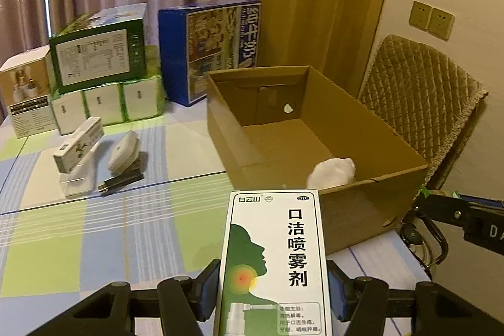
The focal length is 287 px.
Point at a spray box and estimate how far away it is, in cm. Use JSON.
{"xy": [276, 267], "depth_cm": 13.8}
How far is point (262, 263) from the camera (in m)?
0.140
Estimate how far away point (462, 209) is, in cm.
15.4
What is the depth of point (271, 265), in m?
0.139
